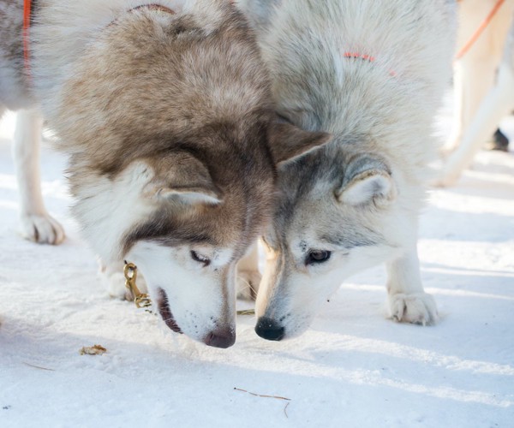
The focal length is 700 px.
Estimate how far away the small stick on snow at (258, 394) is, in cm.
256.4
